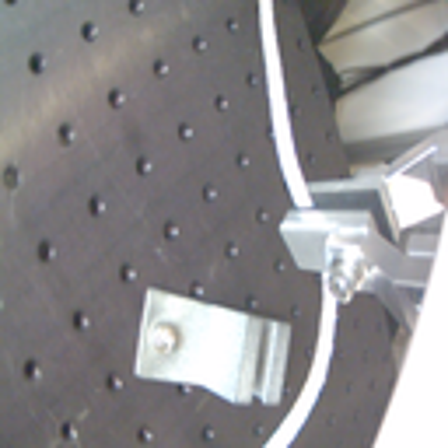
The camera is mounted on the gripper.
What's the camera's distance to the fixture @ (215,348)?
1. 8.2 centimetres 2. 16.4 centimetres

2

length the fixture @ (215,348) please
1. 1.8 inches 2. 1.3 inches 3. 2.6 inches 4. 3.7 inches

3

